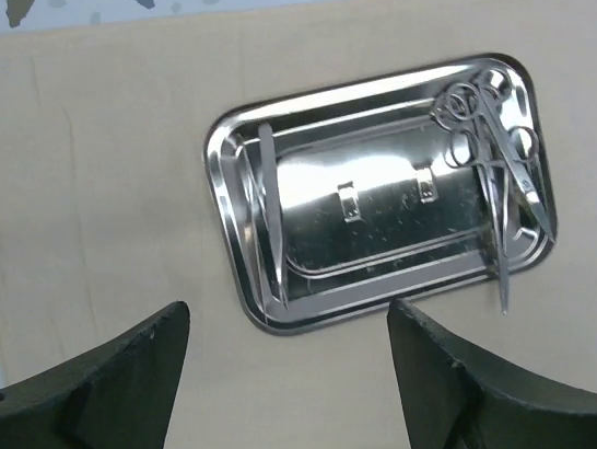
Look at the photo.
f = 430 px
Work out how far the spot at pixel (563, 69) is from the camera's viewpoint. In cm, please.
Roughly 32.1 cm.
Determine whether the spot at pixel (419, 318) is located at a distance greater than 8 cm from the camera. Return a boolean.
True
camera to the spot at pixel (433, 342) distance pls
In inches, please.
Roughly 3.9 in.
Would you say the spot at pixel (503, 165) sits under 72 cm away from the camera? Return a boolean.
True
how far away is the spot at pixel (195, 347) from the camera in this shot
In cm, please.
Roughly 30.8 cm.
